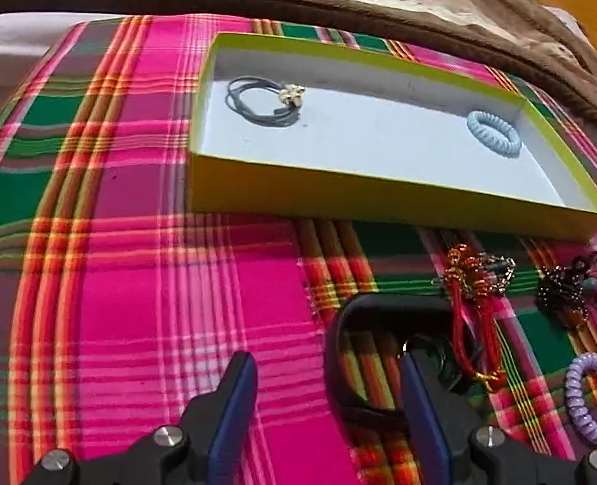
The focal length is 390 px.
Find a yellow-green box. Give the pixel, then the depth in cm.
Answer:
(384, 198), 18.3 cm

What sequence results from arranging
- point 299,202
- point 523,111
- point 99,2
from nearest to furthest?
point 299,202 < point 523,111 < point 99,2

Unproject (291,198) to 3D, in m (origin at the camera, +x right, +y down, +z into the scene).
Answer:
(-0.003, -0.020, 0.178)

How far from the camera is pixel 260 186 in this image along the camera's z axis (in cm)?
17.1

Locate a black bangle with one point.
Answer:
[377,306]

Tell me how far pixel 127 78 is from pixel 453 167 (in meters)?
0.239

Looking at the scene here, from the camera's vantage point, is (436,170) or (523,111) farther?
(523,111)

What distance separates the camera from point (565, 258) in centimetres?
22.1

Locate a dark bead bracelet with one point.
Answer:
[563,297]

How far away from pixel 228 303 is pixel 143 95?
16.6 centimetres

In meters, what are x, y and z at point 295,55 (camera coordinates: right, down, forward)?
(-0.004, -0.138, 0.268)

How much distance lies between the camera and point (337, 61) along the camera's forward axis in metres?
0.275

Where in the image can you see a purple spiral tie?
[595,399]

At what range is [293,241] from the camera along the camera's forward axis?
7.16 inches

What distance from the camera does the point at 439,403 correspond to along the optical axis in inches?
3.38

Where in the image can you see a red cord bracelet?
(473,319)

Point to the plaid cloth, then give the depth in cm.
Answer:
(109,306), 14.1 cm

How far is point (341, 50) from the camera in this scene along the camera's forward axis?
0.887 ft

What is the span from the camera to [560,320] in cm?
18.5

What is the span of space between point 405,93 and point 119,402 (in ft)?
0.961

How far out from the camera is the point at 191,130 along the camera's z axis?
16.8cm

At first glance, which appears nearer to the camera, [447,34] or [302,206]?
[302,206]

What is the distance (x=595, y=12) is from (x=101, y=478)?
1.865 m
